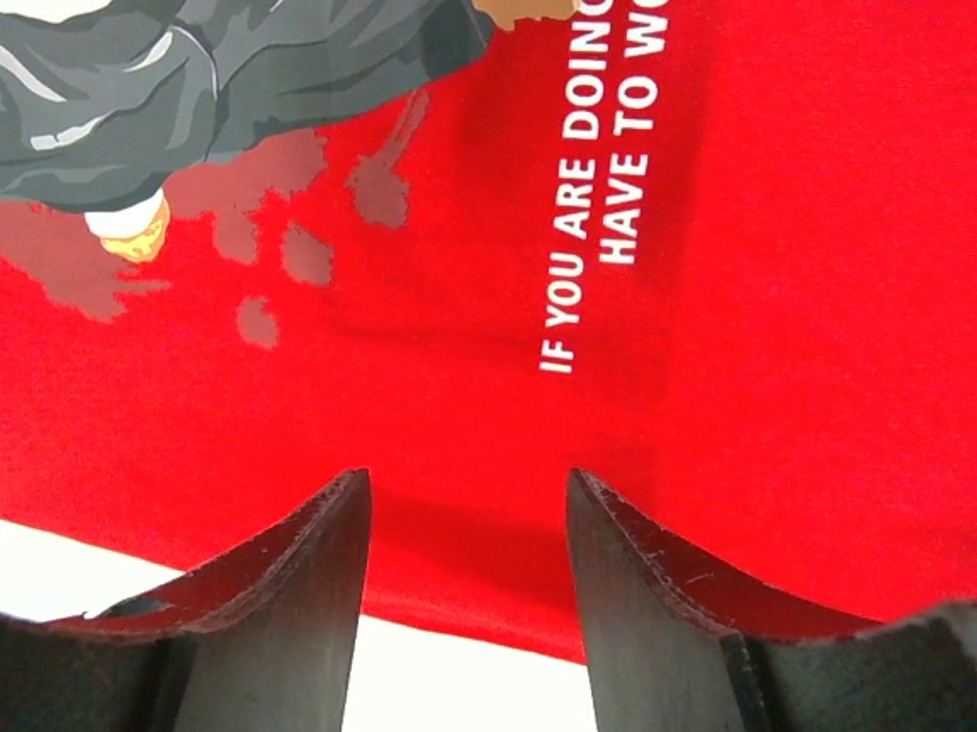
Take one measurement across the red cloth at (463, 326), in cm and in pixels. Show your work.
Physical size: about 17.2 cm
Edges: (463, 72), (463, 634)
Size in pixels = 634 - 72 = 562 px
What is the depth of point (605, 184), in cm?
16.2
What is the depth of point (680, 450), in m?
0.181
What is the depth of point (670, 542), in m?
0.100
